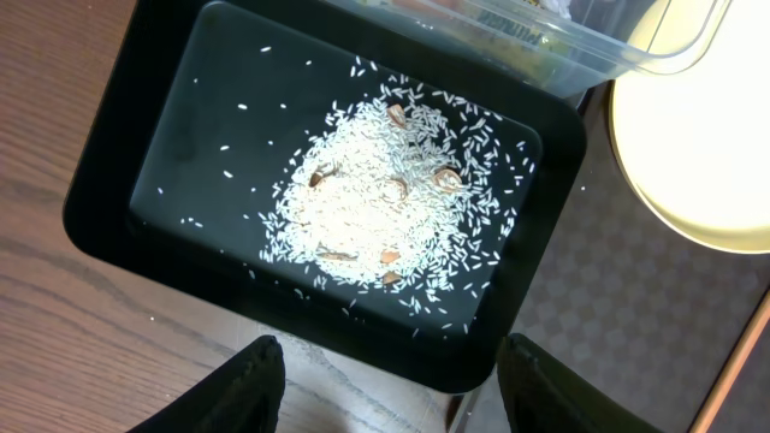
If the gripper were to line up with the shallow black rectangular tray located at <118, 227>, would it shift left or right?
left

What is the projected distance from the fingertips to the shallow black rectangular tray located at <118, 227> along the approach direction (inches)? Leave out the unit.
6.2

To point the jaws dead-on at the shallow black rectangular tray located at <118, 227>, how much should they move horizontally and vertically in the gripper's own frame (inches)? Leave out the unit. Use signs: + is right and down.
[-7.1, 1.9]

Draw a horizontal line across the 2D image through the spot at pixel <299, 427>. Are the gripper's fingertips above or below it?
above

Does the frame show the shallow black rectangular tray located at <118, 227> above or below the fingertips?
above

